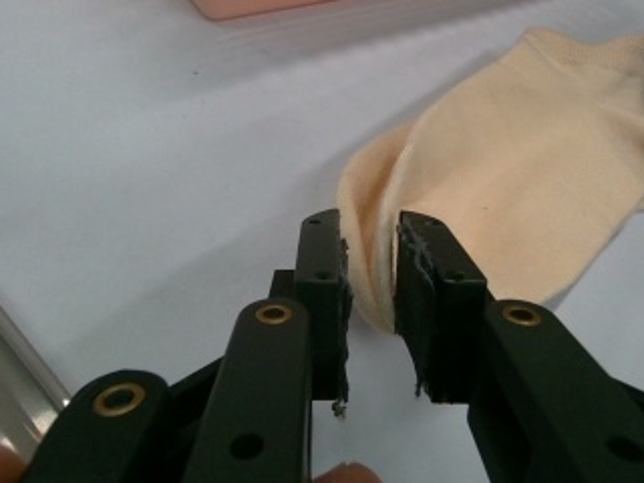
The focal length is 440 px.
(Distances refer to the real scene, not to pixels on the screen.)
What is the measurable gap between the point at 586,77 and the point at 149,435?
0.745 feet

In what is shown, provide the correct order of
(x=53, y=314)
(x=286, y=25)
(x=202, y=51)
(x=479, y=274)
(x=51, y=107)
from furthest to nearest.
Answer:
1. (x=286, y=25)
2. (x=202, y=51)
3. (x=51, y=107)
4. (x=53, y=314)
5. (x=479, y=274)

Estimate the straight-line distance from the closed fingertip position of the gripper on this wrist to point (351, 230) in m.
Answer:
0.01

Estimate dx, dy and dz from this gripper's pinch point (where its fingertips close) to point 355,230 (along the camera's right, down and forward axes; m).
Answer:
(-0.002, -0.010, 0.005)

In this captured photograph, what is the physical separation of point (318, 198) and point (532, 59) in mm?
131

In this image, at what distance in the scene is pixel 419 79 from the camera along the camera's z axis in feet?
0.64

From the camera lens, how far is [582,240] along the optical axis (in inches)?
6.39

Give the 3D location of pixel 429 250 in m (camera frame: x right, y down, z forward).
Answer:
(0.021, 0.002, 0.085)

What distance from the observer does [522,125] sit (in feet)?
0.59

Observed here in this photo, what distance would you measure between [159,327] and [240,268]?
27 millimetres

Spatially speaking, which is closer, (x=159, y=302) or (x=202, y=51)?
(x=159, y=302)

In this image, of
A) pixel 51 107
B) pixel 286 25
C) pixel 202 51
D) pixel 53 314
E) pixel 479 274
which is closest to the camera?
pixel 479 274

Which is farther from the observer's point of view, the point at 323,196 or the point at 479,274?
the point at 323,196

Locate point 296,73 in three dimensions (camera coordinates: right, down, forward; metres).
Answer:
(-0.010, -0.067, 0.175)

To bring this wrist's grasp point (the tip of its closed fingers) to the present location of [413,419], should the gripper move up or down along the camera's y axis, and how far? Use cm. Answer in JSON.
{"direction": "down", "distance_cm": 4.0}

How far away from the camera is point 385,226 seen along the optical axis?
4.85 inches

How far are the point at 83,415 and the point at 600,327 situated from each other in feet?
0.51

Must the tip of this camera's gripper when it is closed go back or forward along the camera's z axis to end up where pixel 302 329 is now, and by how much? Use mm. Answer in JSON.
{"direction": "back", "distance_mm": 44}

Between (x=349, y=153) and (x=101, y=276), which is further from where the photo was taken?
(x=349, y=153)

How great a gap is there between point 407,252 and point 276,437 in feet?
0.17

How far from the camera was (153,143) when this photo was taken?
0.462 feet

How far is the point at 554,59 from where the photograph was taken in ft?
0.66

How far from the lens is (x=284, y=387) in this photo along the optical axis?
0.188ft

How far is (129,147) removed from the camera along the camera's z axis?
13.8 cm

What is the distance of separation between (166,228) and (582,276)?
0.14 m

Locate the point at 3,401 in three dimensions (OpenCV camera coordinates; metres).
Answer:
(-0.068, 0.034, 0.093)

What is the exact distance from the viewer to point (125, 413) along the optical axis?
0.06 metres
